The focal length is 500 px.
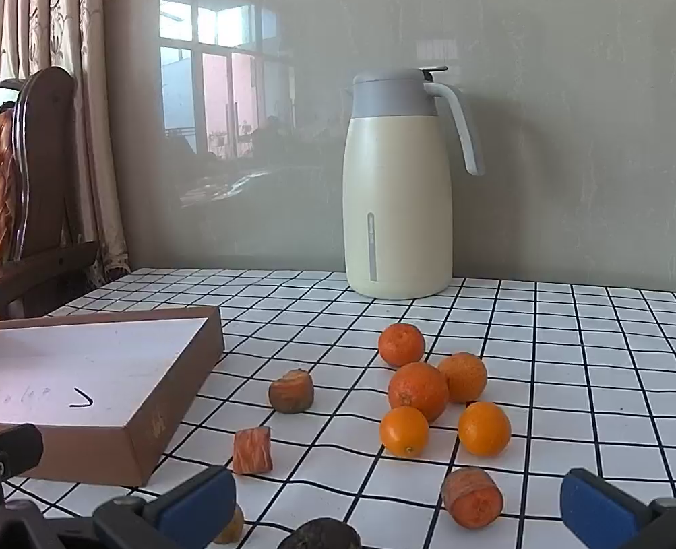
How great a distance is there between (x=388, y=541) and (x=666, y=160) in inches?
23.16

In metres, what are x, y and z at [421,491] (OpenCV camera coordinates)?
(0.047, 0.125, 0.268)

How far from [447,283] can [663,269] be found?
0.998ft

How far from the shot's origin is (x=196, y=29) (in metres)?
0.752

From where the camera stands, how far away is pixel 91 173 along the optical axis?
84.6 centimetres

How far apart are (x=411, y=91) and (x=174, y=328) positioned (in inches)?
14.01

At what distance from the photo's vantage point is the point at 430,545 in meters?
0.224

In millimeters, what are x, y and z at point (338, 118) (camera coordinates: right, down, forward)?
(-4, -226, 704)

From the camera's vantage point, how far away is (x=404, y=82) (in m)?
0.536

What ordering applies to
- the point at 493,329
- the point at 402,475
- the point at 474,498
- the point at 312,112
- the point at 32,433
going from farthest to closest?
the point at 312,112
the point at 493,329
the point at 402,475
the point at 474,498
the point at 32,433

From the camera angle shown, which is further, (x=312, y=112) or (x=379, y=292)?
(x=312, y=112)

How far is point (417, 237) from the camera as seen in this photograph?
57.1 cm

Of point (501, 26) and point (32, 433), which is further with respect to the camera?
point (501, 26)

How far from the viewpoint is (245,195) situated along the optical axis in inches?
31.06

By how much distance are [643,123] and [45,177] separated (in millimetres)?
929

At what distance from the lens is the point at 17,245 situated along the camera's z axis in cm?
73.8

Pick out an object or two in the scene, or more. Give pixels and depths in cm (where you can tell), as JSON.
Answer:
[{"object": "cream thermos jug", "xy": [399, 182], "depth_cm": 55.7}, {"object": "small yellowish fruit", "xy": [230, 527]}, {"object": "shallow brown box", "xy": [170, 415], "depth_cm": 34.3}, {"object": "checked cloth", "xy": [648, 381], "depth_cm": 35.6}]

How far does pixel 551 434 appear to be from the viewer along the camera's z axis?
307 millimetres
